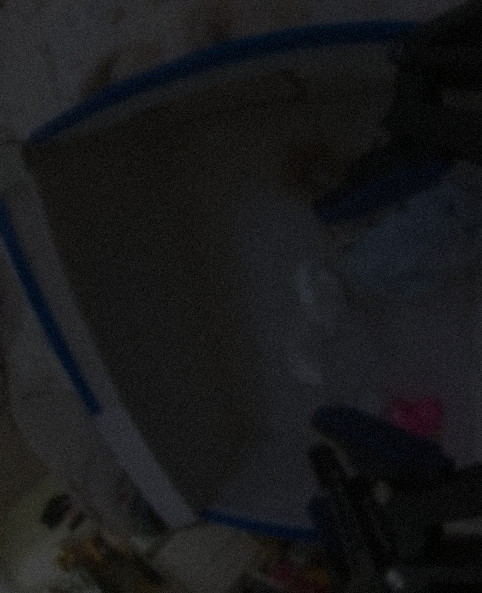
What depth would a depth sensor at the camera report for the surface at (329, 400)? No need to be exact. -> 286 millimetres
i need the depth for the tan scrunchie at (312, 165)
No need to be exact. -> 186 millimetres
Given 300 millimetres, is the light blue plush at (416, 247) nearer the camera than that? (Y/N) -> Y
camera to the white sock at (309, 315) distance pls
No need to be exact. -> 152 millimetres
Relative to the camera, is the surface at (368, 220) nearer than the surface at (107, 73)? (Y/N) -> Y
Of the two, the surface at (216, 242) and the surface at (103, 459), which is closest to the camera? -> The surface at (216, 242)
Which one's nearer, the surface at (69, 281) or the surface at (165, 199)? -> The surface at (69, 281)
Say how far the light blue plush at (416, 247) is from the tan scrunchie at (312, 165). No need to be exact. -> 84 millimetres
